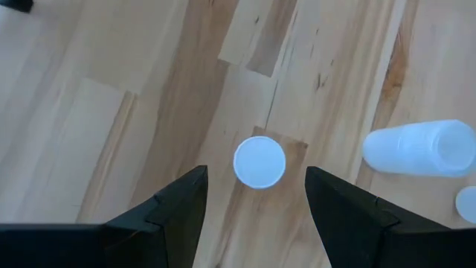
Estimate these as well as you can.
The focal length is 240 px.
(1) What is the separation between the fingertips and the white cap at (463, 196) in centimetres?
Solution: Around 18.7 centimeters, I'd say.
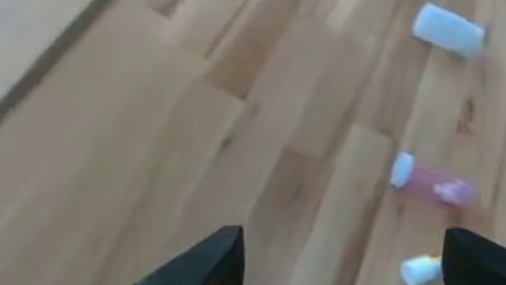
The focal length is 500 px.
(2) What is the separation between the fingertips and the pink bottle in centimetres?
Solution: Around 30.4 centimeters, I'd say.
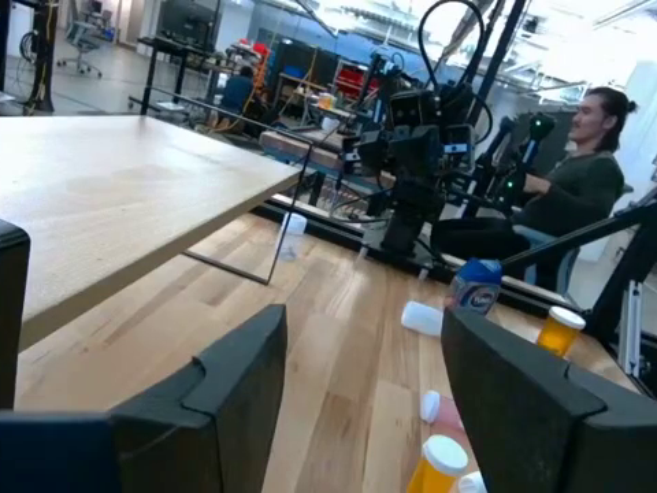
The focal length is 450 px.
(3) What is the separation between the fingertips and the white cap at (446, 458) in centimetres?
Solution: Around 19.8 centimeters, I'd say.
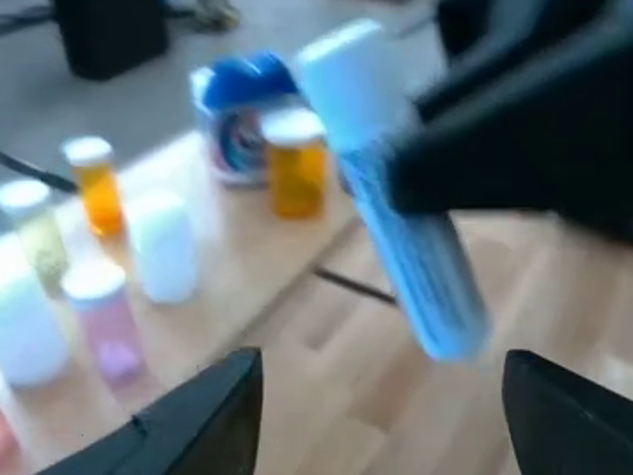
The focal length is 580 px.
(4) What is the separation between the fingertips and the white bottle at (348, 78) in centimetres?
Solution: Around 5.9 centimeters, I'd say.
